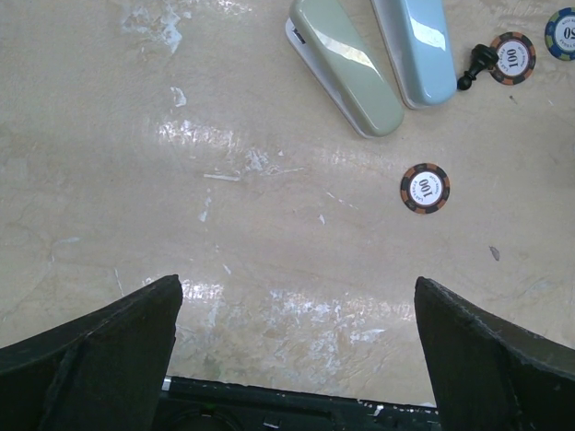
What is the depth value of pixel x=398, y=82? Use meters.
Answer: I'd say 0.293 meters.
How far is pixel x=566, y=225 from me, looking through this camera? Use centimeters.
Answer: Roughly 31.3 centimeters from the viewpoint.
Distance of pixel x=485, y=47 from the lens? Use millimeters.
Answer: About 277 millimeters.
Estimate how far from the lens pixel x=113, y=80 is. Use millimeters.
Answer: Somewhere near 291 millimeters.
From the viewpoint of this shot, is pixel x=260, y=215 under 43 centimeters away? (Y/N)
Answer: Y.
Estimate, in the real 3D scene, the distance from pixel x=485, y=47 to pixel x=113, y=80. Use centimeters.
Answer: Close to 26.8 centimeters.
